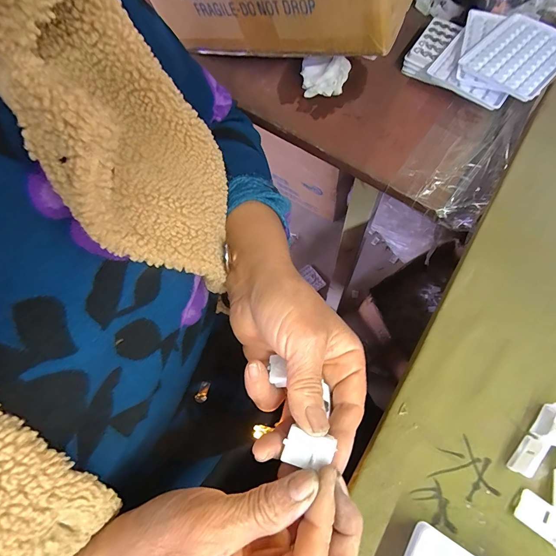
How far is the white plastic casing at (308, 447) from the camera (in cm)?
17.9
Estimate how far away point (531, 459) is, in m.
0.215
